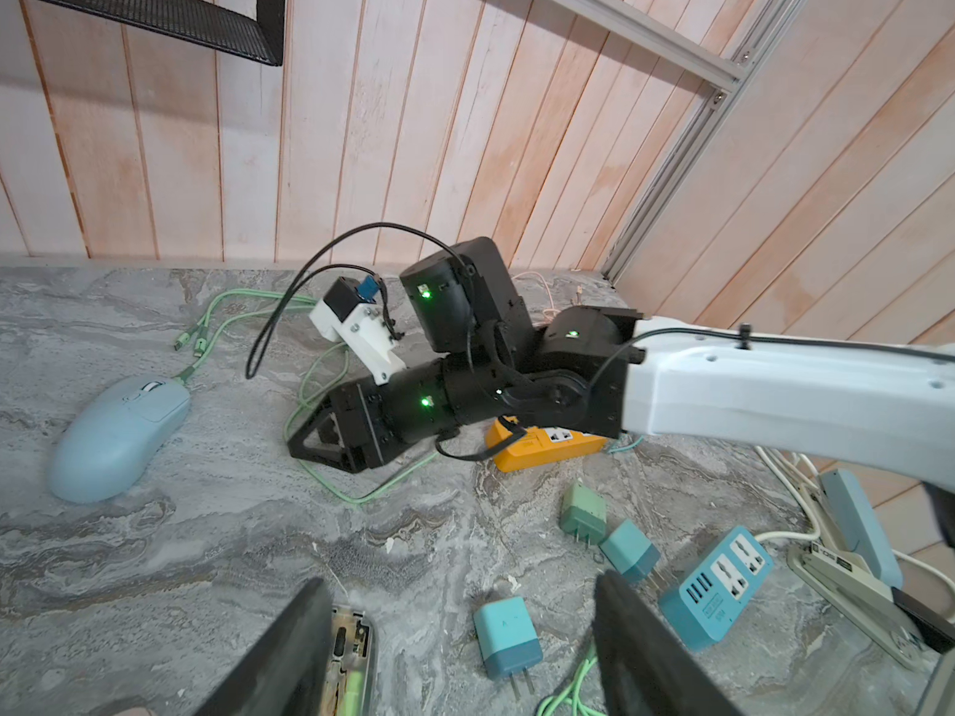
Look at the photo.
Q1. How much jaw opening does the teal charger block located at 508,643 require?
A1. 1.7 inches

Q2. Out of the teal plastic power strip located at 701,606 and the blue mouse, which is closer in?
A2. the blue mouse

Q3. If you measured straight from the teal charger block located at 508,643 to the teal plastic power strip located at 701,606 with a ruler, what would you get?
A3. 8.0 inches

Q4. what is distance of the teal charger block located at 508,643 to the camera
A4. 12.2 inches

